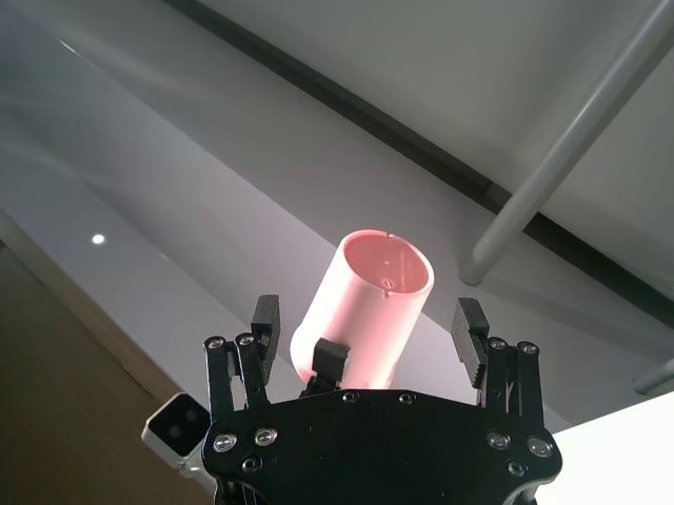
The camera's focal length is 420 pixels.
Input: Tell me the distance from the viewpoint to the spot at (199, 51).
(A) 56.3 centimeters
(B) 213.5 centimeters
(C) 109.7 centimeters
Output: C
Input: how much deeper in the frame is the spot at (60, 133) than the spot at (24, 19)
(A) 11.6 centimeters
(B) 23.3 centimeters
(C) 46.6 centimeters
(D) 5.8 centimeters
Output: B
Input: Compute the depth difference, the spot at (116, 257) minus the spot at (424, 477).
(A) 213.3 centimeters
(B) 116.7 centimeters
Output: B
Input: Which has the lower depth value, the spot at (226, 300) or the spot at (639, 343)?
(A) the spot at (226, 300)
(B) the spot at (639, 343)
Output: B
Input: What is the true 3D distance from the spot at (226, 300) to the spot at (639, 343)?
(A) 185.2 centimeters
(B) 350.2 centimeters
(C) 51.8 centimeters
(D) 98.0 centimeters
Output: D
